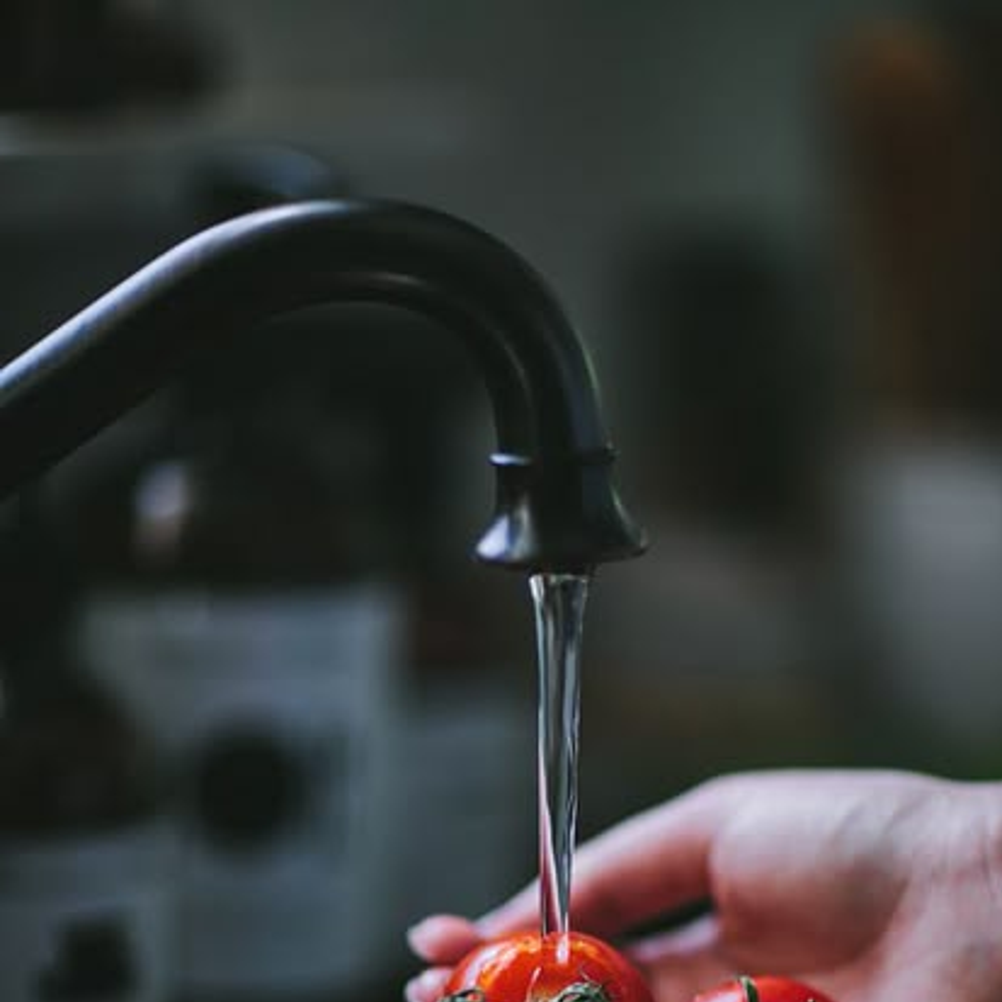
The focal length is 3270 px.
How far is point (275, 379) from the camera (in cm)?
105.8
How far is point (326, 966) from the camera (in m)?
1.069
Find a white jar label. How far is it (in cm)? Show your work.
Location: (268, 777)
Edges: (243, 598), (302, 1000)
Apparent size = √((302 - 243)² + (1000 - 598)²) = 406 px
Real size ≈ 13.0 cm
Distance from the camera = focal length · real size / apparent size = 3270 · 13.0 / 406 = 104.7 cm
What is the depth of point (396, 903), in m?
1.174
